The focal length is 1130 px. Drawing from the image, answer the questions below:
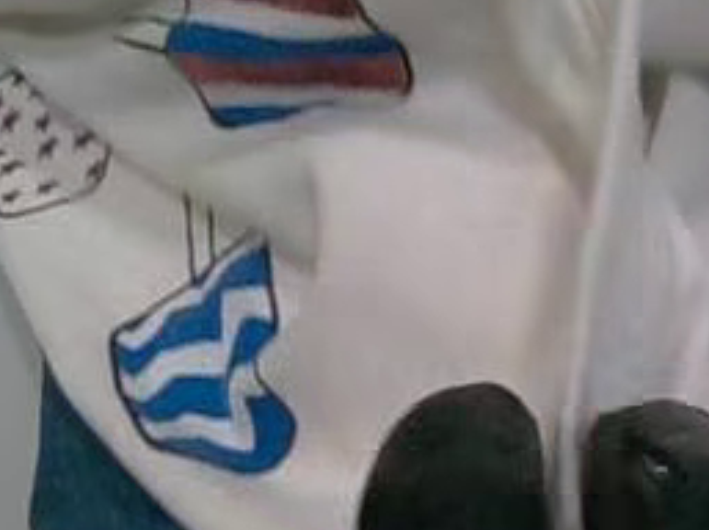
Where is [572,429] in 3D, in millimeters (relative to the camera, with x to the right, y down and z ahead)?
(18, 14, 92)

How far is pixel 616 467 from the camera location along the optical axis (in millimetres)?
80

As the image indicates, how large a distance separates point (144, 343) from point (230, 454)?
1.44 inches

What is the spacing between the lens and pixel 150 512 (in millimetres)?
168

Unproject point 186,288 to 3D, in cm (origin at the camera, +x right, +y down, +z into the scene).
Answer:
(-2.7, 0.4, 18.7)

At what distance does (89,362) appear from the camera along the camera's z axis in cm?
19.3

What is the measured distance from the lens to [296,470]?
0.143m

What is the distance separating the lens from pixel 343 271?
5.68 inches

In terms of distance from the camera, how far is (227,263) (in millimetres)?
183

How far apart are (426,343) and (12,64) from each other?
155 mm

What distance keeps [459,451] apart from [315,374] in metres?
0.066

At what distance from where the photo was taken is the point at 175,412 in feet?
0.557

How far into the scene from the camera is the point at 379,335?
0.135 meters

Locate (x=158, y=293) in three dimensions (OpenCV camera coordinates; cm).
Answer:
(-3.2, 0.5, 19.1)

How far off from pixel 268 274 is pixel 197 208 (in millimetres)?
31

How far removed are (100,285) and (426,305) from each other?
9.0 cm

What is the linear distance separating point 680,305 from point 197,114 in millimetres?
110

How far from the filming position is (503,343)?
0.390 ft
